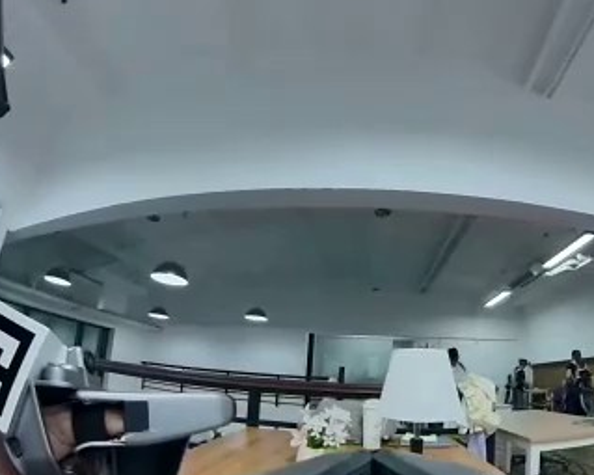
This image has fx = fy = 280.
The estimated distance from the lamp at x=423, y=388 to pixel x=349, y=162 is 1.50 m.
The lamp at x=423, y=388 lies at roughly 0.50 m from the camera.
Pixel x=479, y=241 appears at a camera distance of 3.91 m.
